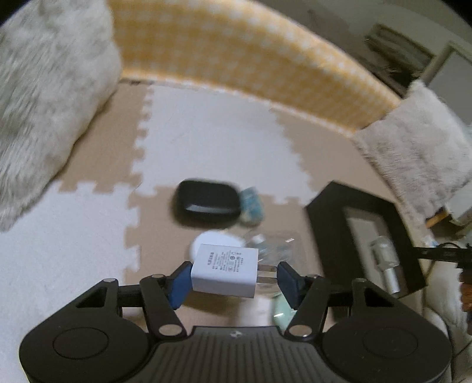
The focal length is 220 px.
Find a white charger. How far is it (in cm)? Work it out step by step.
Position in the image: (225, 272)
Endpoints: (192, 267), (257, 273)
Size in pixels = sqrt((257 - 192)**2 + (273 - 267)**2) = 65 px
Physical size ~ 4.2 cm
Distance from the camera = focal length * physical size / size in pixels = 220 * 4.2 / 65 = 14.2 cm
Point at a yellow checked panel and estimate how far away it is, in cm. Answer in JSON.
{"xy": [250, 56], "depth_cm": 35.9}
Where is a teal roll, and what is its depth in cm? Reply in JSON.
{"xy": [250, 206], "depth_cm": 24.5}
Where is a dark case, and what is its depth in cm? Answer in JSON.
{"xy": [207, 204], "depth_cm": 22.7}
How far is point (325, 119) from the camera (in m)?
0.57
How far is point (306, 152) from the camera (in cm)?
43.6
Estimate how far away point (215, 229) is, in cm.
24.7
